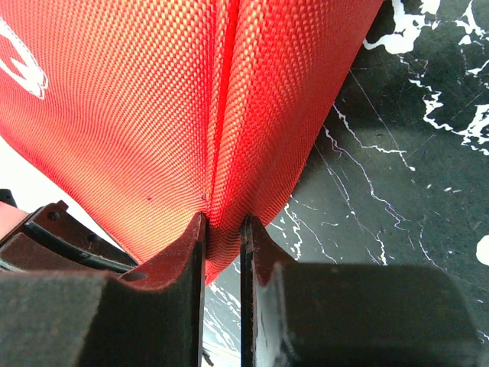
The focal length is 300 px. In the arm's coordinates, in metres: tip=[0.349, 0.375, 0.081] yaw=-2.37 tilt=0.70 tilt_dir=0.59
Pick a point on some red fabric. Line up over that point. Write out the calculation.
Red fabric: pixel (163, 111)
Going straight down, the gripper lands at: (297, 158)
Gap right in the image ≈ -0.033 m
Gap up in the image ≈ 0.049 m
Image right, in the arm's axes = (cos(yaw), sin(yaw)) = (cos(-2.37), sin(-2.37)) = (-0.717, -0.697)
Image up, in the arm's axes = (-sin(yaw), cos(yaw)) = (0.697, -0.717)
Move = gap right × image right + gap up × image up = -0.033 × (-0.717, -0.697) + 0.049 × (0.697, -0.717) = (0.058, -0.012) m
New position = tip + move = (0.349, 0.375) + (0.058, -0.012) = (0.407, 0.363) m
Length of the move = √(0.058² + (-0.012)²) = 0.059 m
Lined up already (within 0.02 m)? 0.059 ≥ 0.02, so no
